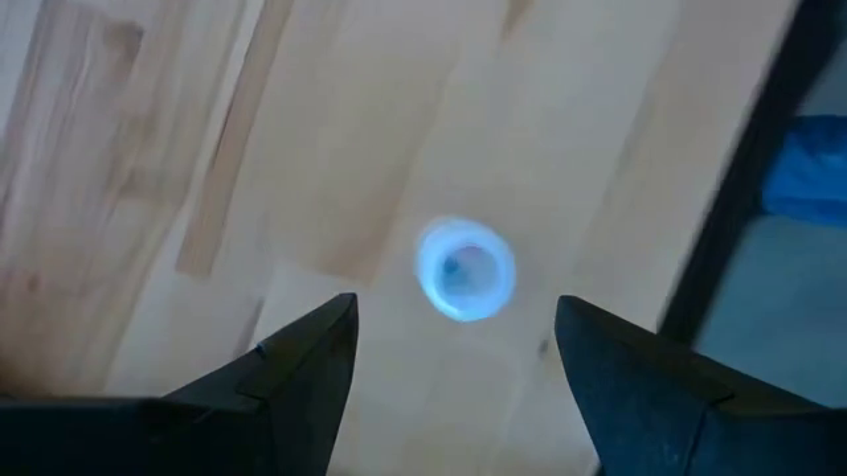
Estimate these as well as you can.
Check whether the white cap at (x=465, y=270) sits less than 3.1 in away from the jaw tips. Yes or no?
No
